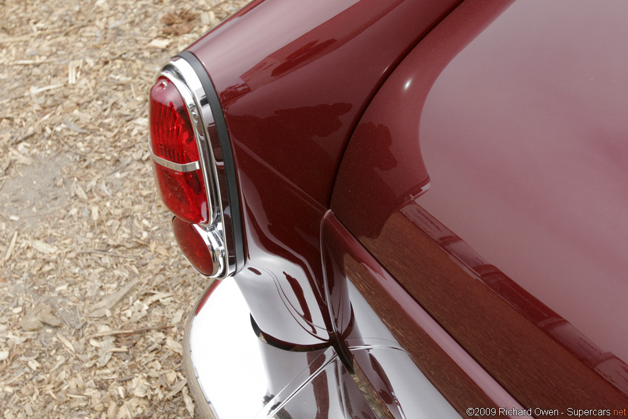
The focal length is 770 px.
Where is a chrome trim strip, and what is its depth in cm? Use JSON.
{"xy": [173, 164], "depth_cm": 85.7}
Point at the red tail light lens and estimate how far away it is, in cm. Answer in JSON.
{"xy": [176, 154], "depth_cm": 85.1}
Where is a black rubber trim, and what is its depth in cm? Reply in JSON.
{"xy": [225, 153], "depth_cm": 83.3}
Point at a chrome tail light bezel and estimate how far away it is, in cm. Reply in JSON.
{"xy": [209, 167], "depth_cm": 84.1}
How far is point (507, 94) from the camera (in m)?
0.83
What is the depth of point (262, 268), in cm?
95.4
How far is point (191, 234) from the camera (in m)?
0.92
